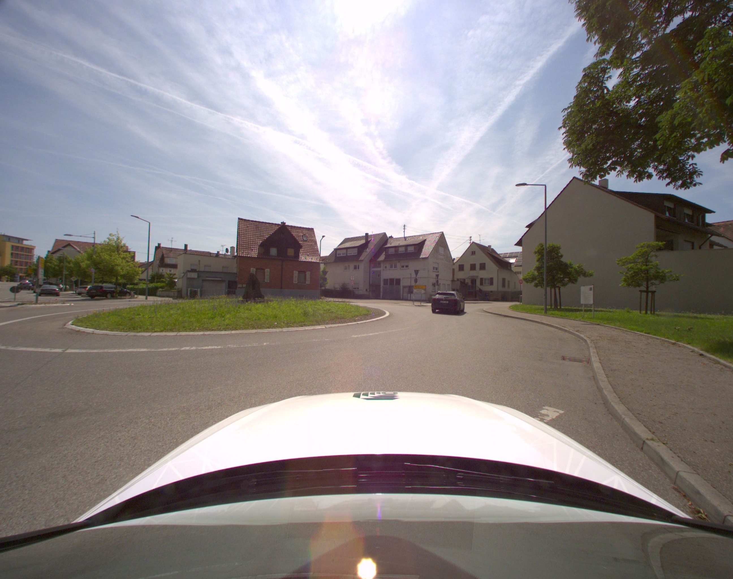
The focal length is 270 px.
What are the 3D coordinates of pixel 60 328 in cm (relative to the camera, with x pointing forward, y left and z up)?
(975, 1106, -143)

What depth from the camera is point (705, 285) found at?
1742 cm

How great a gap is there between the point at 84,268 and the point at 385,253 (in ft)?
136

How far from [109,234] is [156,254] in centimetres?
2829

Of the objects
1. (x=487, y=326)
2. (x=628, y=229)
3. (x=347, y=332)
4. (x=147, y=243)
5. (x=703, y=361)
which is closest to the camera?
(x=703, y=361)

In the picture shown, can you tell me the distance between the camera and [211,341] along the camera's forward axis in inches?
296

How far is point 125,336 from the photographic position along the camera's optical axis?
27.1 feet

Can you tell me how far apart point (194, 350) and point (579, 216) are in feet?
96.3

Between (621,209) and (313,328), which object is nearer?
(313,328)

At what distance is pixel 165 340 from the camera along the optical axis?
24.9ft

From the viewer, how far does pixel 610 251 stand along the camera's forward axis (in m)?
21.9

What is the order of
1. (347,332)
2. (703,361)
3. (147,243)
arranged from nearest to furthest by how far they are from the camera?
(703,361) < (347,332) < (147,243)

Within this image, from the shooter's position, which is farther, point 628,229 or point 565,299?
point 565,299

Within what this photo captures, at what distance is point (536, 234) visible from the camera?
27.4m

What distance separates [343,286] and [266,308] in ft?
116

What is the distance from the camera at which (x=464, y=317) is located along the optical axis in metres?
14.8

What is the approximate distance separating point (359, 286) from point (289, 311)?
33087 mm

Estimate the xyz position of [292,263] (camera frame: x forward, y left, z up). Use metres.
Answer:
(33.08, 9.58, 2.85)

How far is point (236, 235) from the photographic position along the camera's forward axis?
115 ft

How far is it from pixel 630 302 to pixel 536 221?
1070 centimetres

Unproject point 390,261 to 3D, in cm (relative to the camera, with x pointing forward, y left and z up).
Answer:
(4405, -296, 426)

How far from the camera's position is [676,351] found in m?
6.46

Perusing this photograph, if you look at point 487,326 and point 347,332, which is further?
point 487,326
